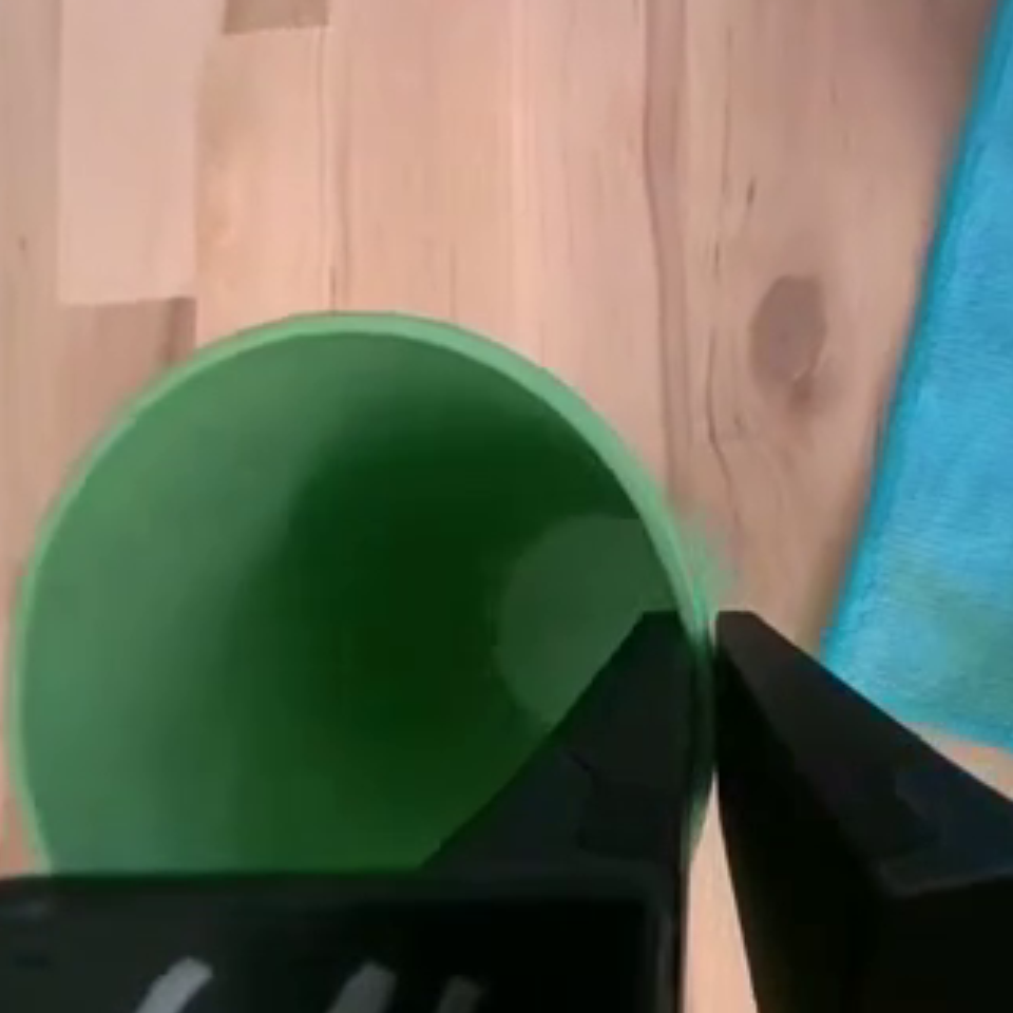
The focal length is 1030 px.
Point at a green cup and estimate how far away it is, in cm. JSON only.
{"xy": [362, 546], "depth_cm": 15.3}
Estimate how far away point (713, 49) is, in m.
0.241
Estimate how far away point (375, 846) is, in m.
0.141
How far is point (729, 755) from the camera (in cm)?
9.0
